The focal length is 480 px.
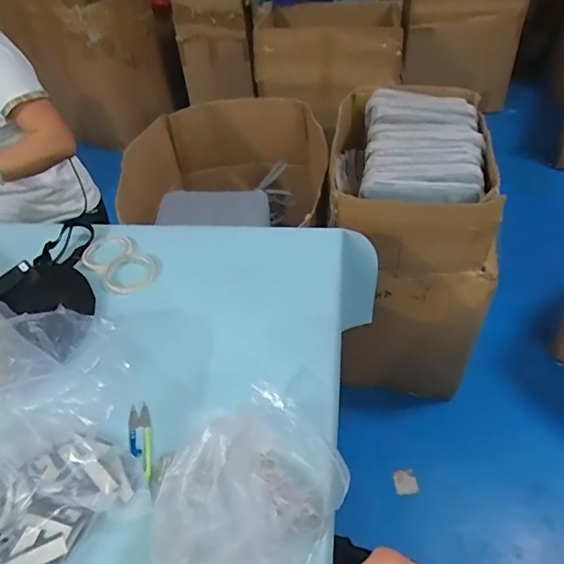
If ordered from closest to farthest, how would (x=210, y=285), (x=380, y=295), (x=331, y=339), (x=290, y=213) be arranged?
(x=331, y=339), (x=210, y=285), (x=380, y=295), (x=290, y=213)

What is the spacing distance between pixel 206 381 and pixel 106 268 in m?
0.32

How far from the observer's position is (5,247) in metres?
0.91

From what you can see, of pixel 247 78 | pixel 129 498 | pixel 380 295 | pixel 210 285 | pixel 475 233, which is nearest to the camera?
pixel 129 498

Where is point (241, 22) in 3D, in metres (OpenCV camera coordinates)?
(-0.179, -1.156, 2.143)

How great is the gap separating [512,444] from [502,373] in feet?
0.65

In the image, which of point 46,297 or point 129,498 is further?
point 46,297

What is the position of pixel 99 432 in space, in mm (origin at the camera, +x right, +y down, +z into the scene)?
(-234, 192, 616)

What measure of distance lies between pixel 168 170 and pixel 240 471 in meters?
1.34

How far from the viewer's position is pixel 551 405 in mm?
1367

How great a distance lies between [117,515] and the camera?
0.54 metres

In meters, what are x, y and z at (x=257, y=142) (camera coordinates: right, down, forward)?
(-0.085, -0.477, 1.641)

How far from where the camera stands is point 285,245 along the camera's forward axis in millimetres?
820

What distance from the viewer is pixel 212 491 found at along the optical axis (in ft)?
1.51

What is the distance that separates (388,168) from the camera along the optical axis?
1200mm

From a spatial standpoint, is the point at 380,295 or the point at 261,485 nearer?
the point at 261,485

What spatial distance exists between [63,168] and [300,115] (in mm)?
692

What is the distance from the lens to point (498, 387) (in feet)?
4.60

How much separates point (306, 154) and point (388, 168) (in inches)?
20.08

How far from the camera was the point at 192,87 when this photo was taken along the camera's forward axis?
102.09 inches

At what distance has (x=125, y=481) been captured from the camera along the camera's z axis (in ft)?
1.84

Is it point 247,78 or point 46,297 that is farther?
point 247,78

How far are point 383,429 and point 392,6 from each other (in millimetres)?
1438
